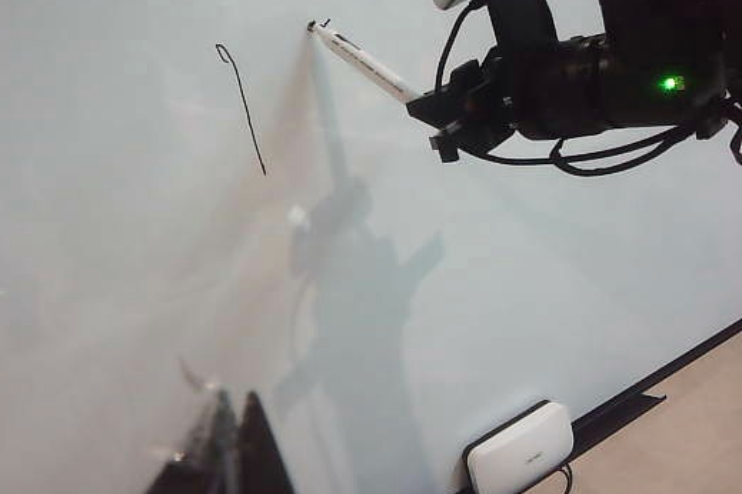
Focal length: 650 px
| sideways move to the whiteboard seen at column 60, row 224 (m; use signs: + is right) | -0.173 |
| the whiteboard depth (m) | 0.494 |
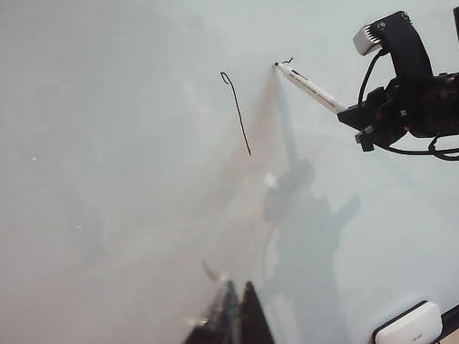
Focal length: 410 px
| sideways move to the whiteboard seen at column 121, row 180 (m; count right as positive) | -0.180 |
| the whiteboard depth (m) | 0.492 |
